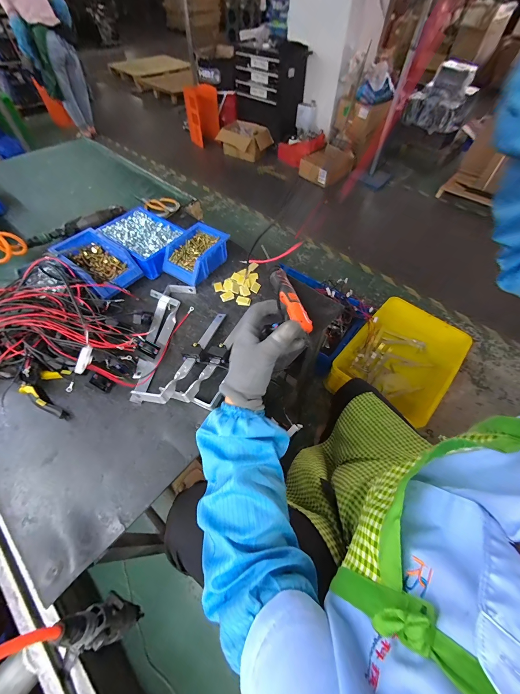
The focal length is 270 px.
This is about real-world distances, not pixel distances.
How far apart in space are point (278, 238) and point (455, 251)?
4.233 ft

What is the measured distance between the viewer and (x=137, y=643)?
0.856m

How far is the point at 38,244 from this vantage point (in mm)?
702

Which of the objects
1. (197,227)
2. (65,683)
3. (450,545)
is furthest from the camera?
(197,227)

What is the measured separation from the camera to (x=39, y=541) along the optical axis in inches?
14.98

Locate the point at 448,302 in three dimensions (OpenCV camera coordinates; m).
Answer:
(1.654, -0.391, 2.331)

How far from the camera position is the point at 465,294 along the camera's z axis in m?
2.175

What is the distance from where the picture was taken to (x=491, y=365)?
4.740 ft

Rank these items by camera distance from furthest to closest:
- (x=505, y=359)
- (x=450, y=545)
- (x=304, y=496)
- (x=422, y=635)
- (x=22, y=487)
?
(x=505, y=359)
(x=304, y=496)
(x=22, y=487)
(x=450, y=545)
(x=422, y=635)

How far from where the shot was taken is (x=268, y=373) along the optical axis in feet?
1.111

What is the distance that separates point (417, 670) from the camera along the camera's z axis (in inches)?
6.11

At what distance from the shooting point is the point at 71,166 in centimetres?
103.1

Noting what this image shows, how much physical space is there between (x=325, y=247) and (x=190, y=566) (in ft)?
6.722

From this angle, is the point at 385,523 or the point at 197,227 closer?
the point at 385,523

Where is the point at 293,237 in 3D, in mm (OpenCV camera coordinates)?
(266, -869, 2110)

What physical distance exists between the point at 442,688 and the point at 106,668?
1.372 ft

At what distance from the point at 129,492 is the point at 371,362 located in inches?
51.10

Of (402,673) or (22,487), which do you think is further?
(22,487)

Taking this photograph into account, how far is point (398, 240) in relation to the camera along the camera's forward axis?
6.924 feet

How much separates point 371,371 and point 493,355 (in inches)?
28.63

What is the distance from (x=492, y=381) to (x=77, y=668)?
1796 millimetres

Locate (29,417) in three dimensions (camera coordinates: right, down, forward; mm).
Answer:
(-412, 126, 474)

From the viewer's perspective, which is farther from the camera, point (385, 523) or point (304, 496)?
point (304, 496)
